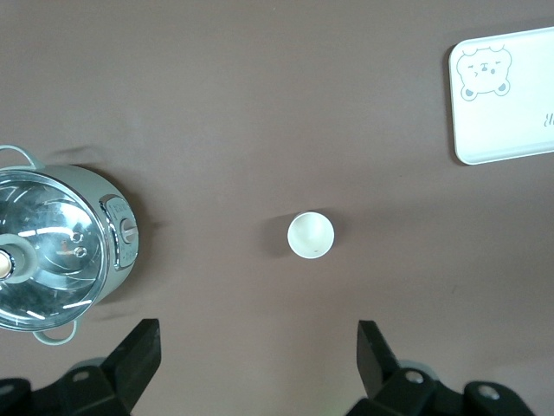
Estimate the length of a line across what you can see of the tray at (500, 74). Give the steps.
Actual size: about 22.2 cm
Edges: (500, 35), (509, 158)
Apparent size = sqrt((509 - 500)^2 + (158 - 35)^2) = 123 px
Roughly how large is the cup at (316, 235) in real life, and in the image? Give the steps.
Actual size: about 7.8 cm
Edges: (287, 235), (333, 235)
Apparent size = 333 - 287 = 46 px
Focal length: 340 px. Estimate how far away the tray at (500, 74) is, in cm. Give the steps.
Distance from the camera = focal length * actual size / apparent size = 340 * 22.2 / 123 = 61.4 cm
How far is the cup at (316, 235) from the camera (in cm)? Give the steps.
Distance from the camera = focal length * actual size / apparent size = 340 * 7.8 / 46 = 57.7 cm
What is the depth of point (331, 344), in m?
0.667
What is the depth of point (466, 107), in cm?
61.6
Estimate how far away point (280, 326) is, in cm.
65.5
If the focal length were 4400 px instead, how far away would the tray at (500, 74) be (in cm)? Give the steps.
Distance from the camera = focal length * actual size / apparent size = 4400 * 22.2 / 123 = 794.1 cm
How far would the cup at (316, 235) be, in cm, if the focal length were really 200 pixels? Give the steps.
Distance from the camera = focal length * actual size / apparent size = 200 * 7.8 / 46 = 33.9 cm
